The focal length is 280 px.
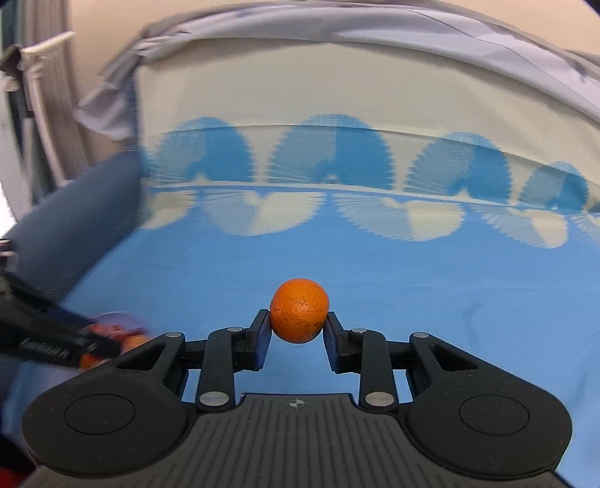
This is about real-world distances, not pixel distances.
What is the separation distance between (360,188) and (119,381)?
1.873 ft

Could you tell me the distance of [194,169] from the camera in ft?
1.98

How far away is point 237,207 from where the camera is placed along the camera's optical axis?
22.98 inches

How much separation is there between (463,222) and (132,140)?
80.3 cm

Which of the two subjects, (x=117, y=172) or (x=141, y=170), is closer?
(x=117, y=172)

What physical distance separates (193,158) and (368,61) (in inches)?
17.15

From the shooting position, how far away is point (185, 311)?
36.9 cm

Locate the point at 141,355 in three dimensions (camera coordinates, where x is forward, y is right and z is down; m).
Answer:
(0.076, -0.050, 0.033)

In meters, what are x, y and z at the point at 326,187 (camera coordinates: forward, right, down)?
(0.583, 0.060, -0.136)

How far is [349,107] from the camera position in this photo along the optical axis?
503 mm

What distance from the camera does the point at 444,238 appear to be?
0.44m

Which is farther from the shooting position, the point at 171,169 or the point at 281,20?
the point at 171,169

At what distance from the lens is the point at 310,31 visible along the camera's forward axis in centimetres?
42.8

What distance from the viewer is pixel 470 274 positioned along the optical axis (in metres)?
0.36

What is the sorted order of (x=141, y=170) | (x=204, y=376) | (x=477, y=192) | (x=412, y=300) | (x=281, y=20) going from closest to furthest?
(x=204, y=376), (x=412, y=300), (x=281, y=20), (x=477, y=192), (x=141, y=170)

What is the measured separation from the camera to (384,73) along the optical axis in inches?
18.00

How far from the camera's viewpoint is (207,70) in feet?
1.66

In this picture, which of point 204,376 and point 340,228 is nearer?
point 204,376

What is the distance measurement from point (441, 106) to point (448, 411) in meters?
0.59

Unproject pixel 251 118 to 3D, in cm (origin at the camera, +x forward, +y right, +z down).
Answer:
(54.2, -10.0, -28.3)

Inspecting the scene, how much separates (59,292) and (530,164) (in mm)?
997

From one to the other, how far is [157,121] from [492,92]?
775mm

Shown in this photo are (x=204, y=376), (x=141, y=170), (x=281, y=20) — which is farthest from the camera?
(x=141, y=170)
